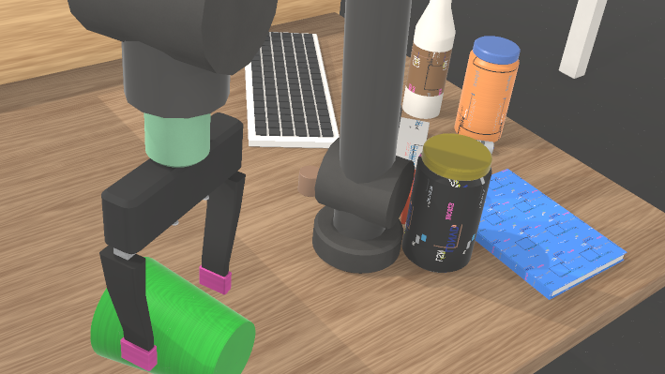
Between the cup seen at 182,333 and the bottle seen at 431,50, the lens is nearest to the cup.
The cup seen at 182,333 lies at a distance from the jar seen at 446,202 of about 401 millimeters.
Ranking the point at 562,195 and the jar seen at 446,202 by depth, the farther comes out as the point at 562,195.
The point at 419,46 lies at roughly 1193 millimeters from the camera.
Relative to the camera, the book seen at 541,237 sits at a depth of 1012 millimeters.
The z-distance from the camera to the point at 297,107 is 1211 millimeters.
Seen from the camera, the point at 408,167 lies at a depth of 905 millimeters.
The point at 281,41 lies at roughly 1396 millimeters from the camera.
